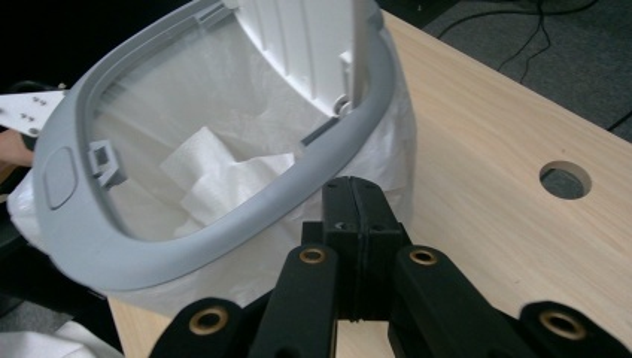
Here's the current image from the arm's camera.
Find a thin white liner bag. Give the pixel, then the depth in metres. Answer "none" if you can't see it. (x=225, y=97), 0.27m
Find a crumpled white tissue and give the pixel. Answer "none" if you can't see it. (x=218, y=179)
